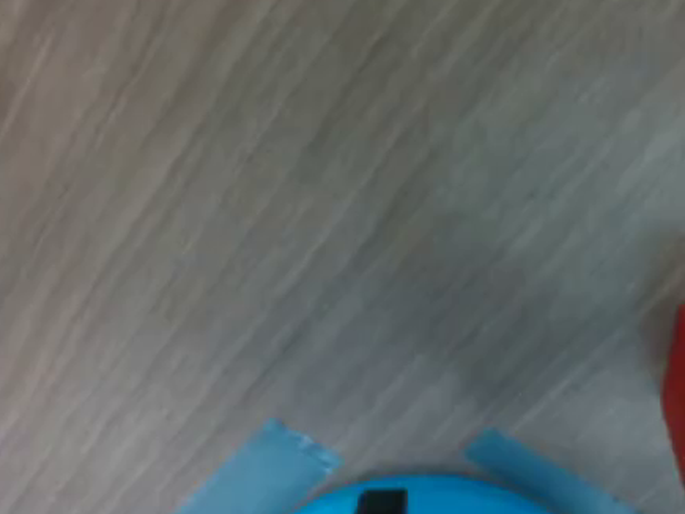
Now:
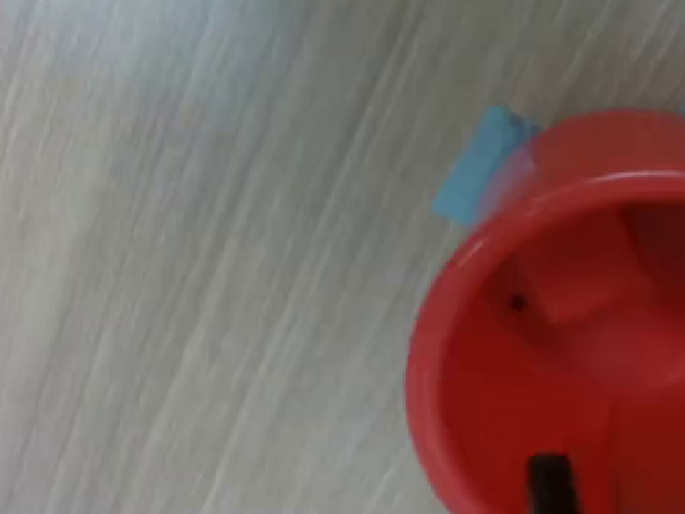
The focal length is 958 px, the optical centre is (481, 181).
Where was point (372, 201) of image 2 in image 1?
out of view
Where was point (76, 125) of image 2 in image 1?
out of view
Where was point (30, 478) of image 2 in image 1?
out of view
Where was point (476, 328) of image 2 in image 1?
out of view
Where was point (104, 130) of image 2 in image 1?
out of view
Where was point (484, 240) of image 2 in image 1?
out of view
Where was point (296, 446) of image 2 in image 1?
out of view
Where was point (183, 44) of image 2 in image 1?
out of view
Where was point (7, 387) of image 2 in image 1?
out of view
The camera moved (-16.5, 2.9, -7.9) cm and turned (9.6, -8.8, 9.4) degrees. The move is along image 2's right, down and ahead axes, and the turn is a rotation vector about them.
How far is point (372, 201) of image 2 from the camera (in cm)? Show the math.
In image 1: out of view, so can't triangulate
Depth ≈ 25.4 cm
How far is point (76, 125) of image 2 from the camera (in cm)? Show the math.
In image 1: out of view, so can't triangulate
Depth ≈ 25.0 cm
